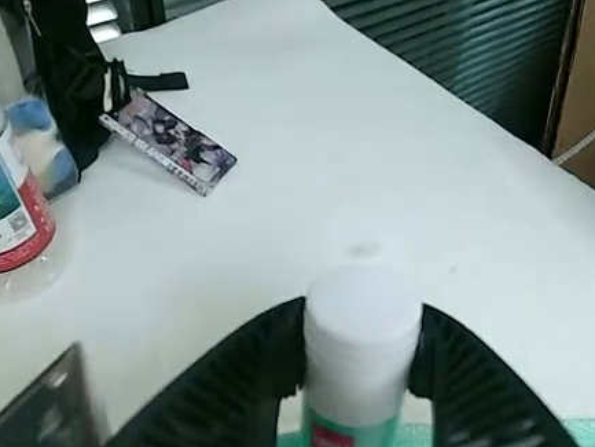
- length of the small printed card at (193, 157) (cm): 9.6
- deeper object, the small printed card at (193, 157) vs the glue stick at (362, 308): small printed card
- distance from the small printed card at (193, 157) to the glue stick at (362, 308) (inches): 16.5
